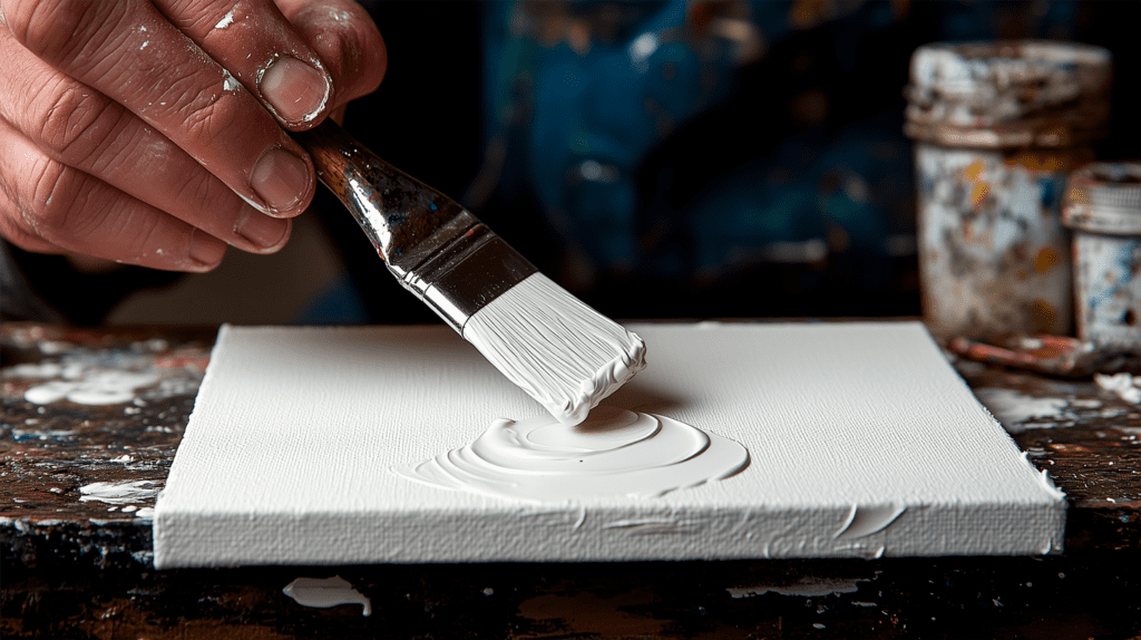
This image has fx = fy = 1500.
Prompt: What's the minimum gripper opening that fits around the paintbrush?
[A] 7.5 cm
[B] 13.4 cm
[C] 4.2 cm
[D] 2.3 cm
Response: D

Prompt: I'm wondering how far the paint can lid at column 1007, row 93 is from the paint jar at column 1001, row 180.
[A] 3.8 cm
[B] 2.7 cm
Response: B

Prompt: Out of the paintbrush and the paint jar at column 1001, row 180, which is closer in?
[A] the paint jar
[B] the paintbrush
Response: B

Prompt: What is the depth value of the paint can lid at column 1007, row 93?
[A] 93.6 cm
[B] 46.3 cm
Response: B

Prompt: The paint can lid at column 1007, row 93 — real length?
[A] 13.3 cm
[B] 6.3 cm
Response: B

